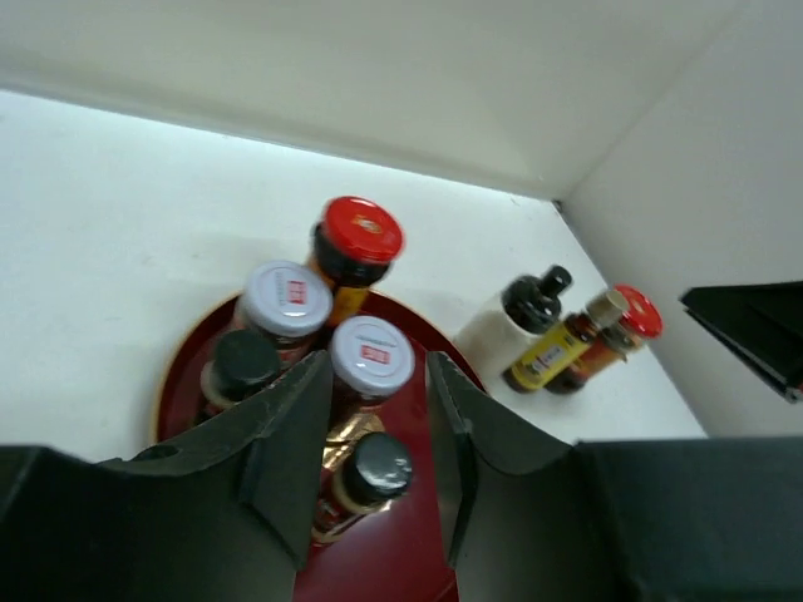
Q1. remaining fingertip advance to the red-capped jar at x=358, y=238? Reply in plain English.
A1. Something like 7.1 inches.

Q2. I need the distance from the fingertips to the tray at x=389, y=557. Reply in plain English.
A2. That's about 10.6 inches.

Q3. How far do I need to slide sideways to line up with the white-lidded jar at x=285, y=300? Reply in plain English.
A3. My estimate is 2.7 inches to the left.

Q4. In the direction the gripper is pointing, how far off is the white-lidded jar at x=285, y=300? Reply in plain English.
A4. About 5.5 inches.

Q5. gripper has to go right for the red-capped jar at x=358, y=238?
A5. No

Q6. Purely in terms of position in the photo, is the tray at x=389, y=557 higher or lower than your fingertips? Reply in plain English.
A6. In the photo, the tray at x=389, y=557 appears lower than the fingertips.

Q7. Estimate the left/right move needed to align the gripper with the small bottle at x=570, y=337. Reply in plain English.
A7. 7.0 inches to the right, approximately.

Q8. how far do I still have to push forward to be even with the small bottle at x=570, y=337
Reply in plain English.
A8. Close to 7.8 inches.

